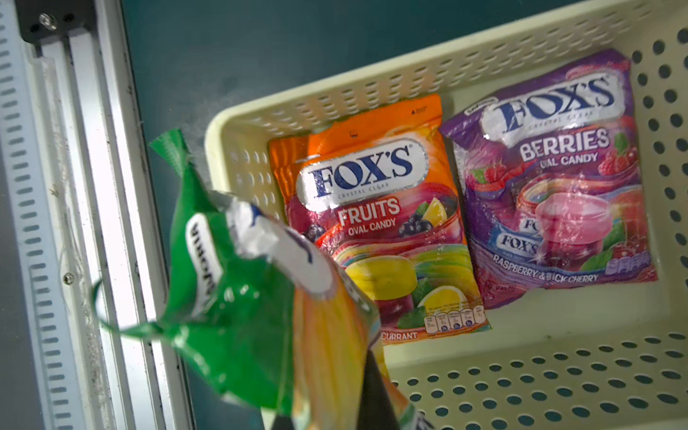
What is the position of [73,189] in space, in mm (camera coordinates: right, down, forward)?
(-252, -23, 284)

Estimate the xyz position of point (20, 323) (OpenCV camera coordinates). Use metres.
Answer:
(-0.308, 0.095, 0.297)

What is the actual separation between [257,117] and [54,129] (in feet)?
0.756

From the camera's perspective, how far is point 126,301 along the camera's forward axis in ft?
0.939

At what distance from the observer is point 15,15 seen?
26.9cm

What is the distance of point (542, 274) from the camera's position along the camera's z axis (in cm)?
22.9

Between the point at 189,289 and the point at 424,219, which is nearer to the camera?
the point at 189,289

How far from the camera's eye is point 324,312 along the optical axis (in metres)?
0.073

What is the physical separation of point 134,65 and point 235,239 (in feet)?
0.976

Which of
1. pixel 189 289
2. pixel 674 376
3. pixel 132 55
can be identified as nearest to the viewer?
pixel 189 289

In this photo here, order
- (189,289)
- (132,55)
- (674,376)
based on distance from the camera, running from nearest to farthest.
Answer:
(189,289)
(674,376)
(132,55)

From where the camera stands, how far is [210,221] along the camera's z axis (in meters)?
0.072

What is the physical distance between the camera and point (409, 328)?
0.236 metres

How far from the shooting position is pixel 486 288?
23.8 cm

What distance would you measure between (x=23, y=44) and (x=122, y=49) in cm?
9.5

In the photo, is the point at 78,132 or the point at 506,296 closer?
the point at 506,296

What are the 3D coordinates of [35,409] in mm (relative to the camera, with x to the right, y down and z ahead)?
(-290, 169, 301)

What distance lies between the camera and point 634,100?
0.226 meters

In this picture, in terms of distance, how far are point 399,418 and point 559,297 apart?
0.777ft

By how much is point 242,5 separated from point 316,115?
137 mm

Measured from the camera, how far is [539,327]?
0.261 meters

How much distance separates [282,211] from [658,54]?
10.52 inches

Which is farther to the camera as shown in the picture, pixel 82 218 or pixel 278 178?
pixel 82 218
